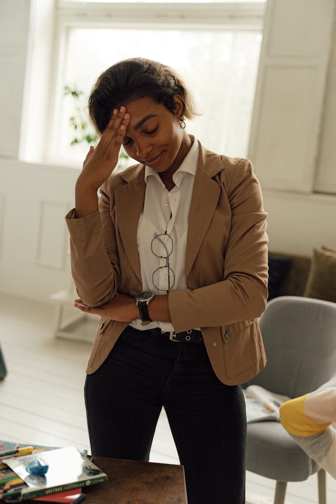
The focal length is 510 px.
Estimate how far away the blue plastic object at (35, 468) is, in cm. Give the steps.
Opposite edges: (25, 467), (48, 467)
Actual span ~ 4.6 cm
Span in the image = 48 - 25 = 23 px
Depth = focal length * actual span / span in the image = 510 * 4.6 / 23 = 102.0 cm
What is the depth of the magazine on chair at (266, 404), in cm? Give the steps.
Opposite edges: (244, 399), (289, 399)
Actual span ~ 16.2 cm
Span in the image = 289 - 244 = 45 px
Depth = focal length * actual span / span in the image = 510 * 16.2 / 45 = 183.6 cm
